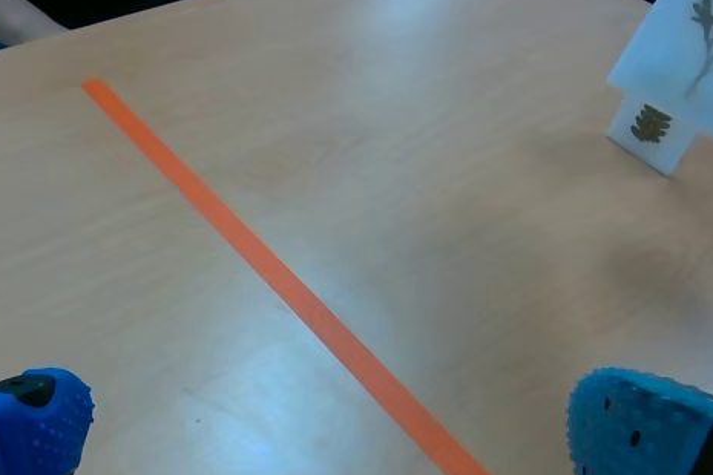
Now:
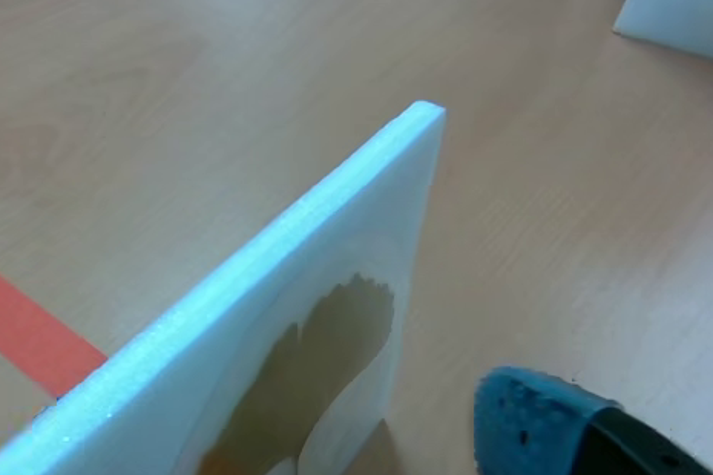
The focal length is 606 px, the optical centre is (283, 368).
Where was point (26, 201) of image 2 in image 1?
[265, 197]
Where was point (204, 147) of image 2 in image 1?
[359, 190]
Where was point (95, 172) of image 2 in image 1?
[301, 190]
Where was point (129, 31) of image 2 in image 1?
[329, 117]
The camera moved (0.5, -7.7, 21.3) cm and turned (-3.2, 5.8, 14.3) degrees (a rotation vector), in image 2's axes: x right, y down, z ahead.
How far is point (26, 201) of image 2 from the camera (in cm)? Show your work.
Same point in image 1: (265, 197)
Lens distortion: small
Corrected for the turn = (265, 197) rotated by (3.2, -5.8, -14.3) degrees = (156, 176)
Parallax in x = 156 - 26 = 130 px
Pixels from centre = 156 - 283 = -127 px
Depth = (focal length * move right - pixels from centre * move ahead) / parallax = (606 * 0.5 - (-127) * 21.3) / 130 = (303 - (-2705.1)) / 130 = 3008.1 / 130 = 23.1 cm
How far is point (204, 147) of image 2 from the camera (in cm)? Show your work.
Same point in image 1: (359, 190)
Lens distortion: small
Corrected for the turn = (359, 190) rotated by (3.2, -5.8, -14.3) degrees = (248, 148)
Parallax in x = 248 - 204 = 44 px
Pixels from centre = 248 - 283 = -35 px
Depth = (focal length * move right - pixels from centre * move ahead) / parallax = (606 * 0.5 - (-35) * 21.3) / 44 = (303 - (-745.5)) / 44 = 1048.5 / 44 = 23.8 cm
